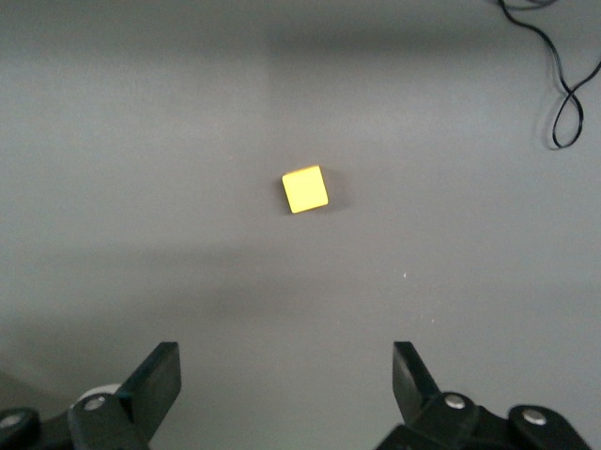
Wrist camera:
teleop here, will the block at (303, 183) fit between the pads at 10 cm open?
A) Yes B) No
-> A
